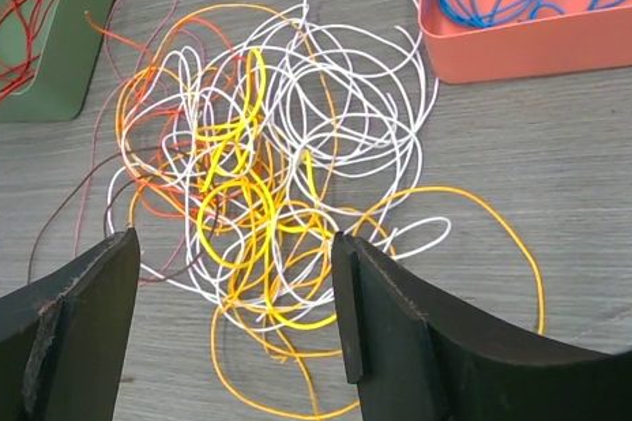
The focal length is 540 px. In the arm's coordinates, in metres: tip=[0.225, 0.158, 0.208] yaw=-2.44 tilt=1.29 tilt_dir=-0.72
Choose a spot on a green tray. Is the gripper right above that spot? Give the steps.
Green tray: pixel (70, 44)
Going straight down, the gripper lands at: (393, 329)
Error right in the image: about -0.241 m
Error up in the image: about 0.246 m
Image right, in the arm's axes = (cos(yaw), sin(yaw)) = (cos(-2.44), sin(-2.44)) = (-0.764, -0.645)
Image up, in the arm's axes = (-sin(yaw), cos(yaw)) = (0.645, -0.764)
Move = error right * image right + error up * image up = -0.241 * (-0.764, -0.645) + 0.246 * (0.645, -0.764) = (0.343, -0.032) m
Goal = tip + move = (0.225, 0.158) + (0.343, -0.032) = (0.568, 0.126) m
Distance to move = sqrt(0.343^2 + (-0.032)^2) = 0.344 m
Lined up (within 0.02 m)? 0.344 >= 0.02, so no
